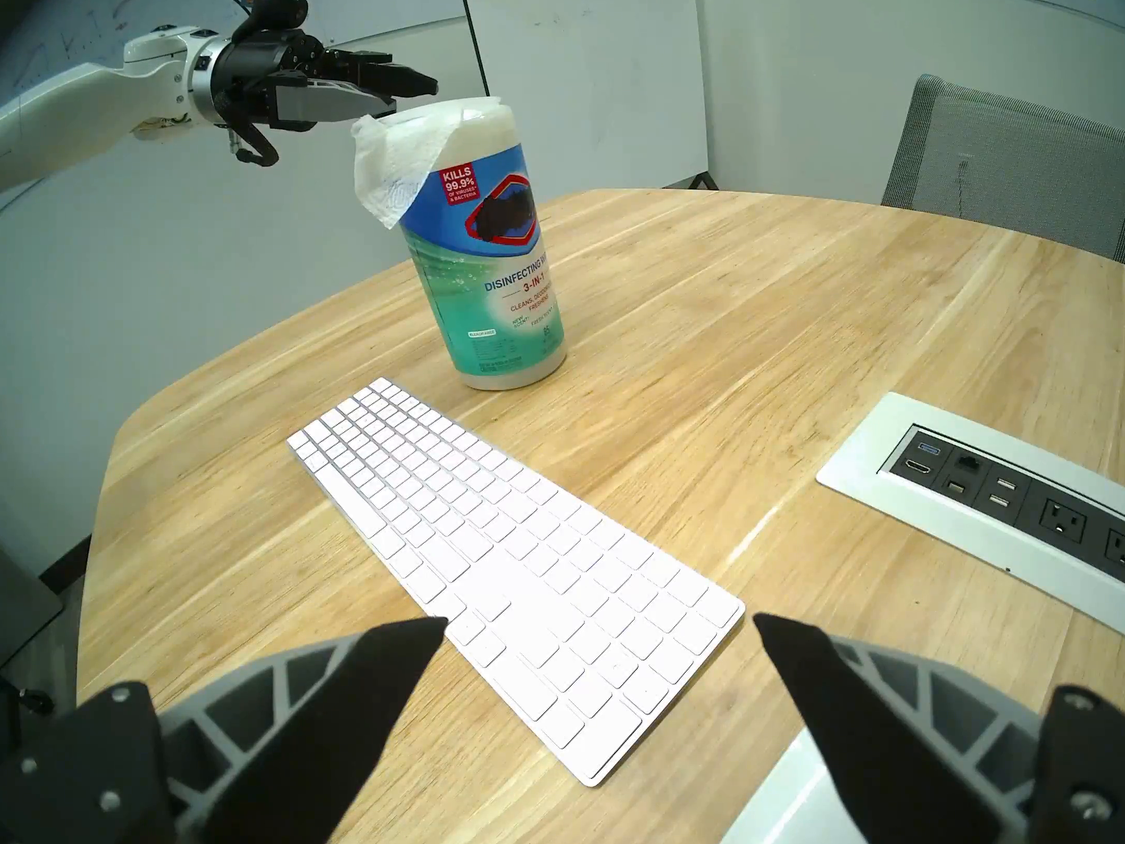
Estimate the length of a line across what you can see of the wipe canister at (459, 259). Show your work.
Physical size ≈ 21.7 cm
Edges: (425, 106), (489, 388)
Size in the image = √((489 − 425)² + (388 − 106)²) = 289 px
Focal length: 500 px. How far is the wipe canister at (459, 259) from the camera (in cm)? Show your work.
Distance = focal length × physical size ÷ size in the image = 500 × 21.7 ÷ 289 = 37.5 cm
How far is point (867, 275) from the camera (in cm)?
51.6
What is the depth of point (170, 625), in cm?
31.3
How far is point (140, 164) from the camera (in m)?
1.191
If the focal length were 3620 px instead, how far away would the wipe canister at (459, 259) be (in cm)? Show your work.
Distance = focal length × physical size ÷ size in the image = 3620 × 21.7 ÷ 289 = 271.8 cm
